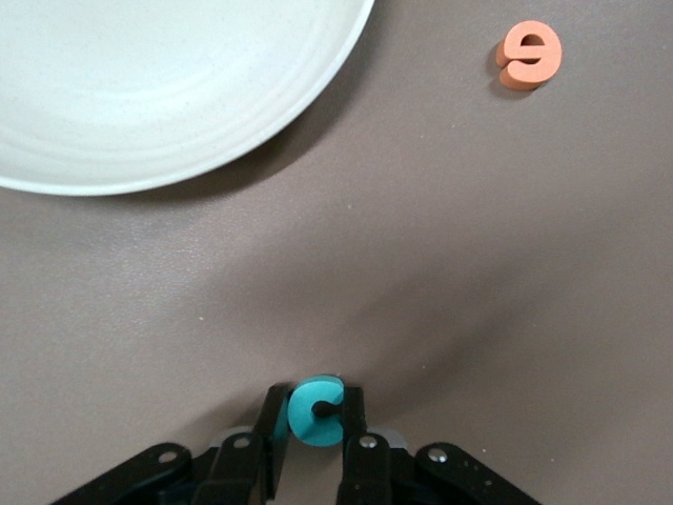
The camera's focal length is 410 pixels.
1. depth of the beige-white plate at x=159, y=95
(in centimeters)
15.3
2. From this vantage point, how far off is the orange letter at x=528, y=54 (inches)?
6.5
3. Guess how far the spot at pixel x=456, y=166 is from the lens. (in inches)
6.6
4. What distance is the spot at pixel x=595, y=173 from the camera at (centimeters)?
17.5
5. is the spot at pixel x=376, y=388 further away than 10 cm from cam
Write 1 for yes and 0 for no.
1
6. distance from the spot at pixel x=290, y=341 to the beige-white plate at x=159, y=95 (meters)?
0.106
